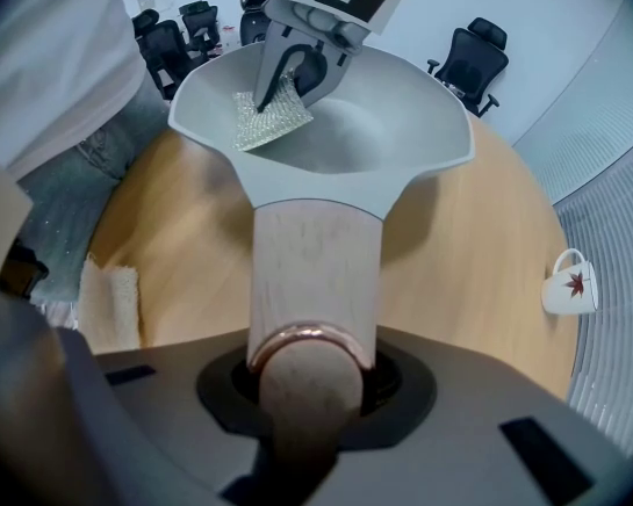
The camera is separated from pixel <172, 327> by 14.5 cm.
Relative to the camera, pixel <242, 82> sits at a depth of 15.9 cm.
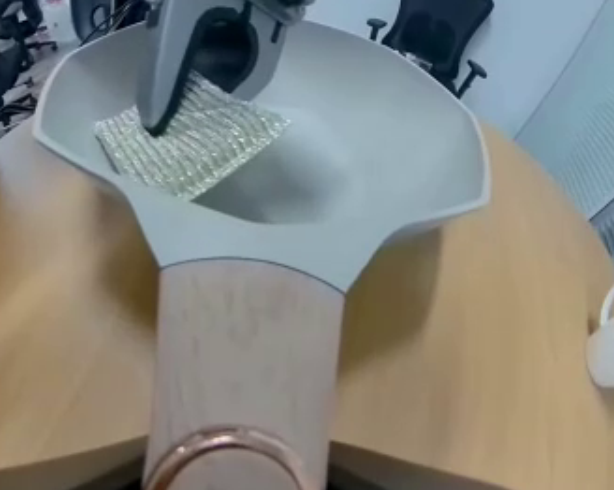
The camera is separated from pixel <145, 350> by 14.1 cm.
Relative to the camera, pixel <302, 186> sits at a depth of 24.1 cm.
